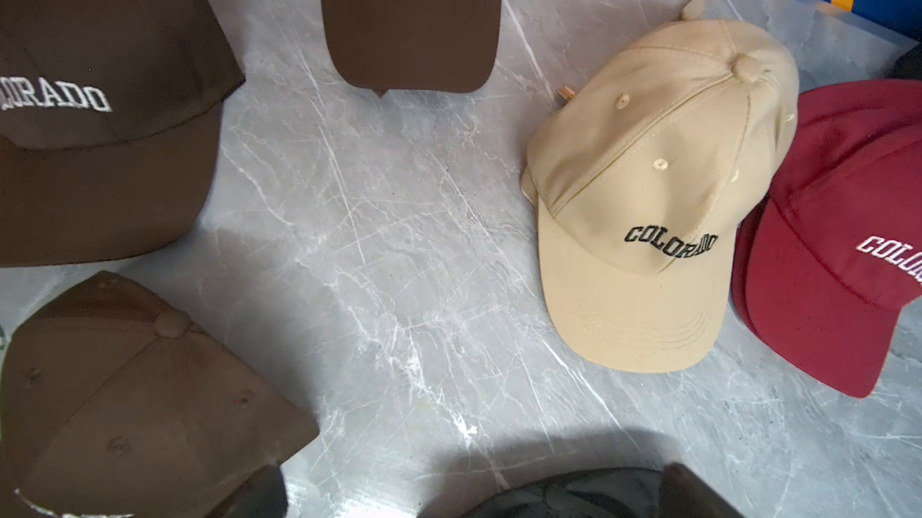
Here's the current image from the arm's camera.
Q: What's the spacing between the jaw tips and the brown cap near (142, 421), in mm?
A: 201 mm.
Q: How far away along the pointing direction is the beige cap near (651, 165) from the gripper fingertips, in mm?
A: 190 mm.
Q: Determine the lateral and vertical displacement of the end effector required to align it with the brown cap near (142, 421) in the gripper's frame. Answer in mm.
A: 171 mm to the left; 68 mm down.
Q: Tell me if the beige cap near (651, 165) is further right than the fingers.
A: Yes.
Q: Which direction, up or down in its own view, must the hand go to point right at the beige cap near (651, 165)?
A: Up.
